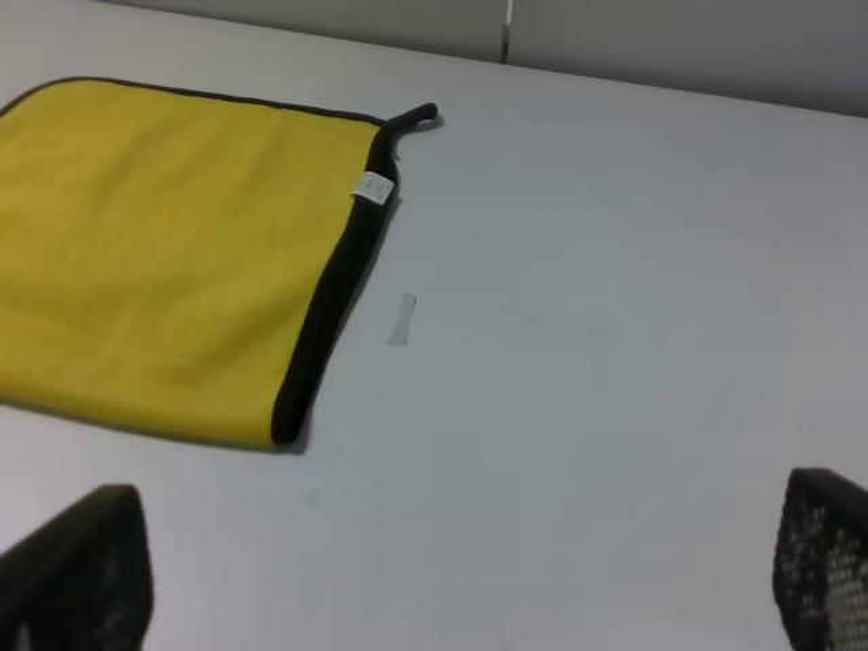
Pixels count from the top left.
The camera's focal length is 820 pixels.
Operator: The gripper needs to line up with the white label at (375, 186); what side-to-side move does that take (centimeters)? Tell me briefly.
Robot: Something like 2.9 cm to the left.
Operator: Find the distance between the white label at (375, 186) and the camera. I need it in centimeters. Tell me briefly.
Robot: That's 51.8 cm.
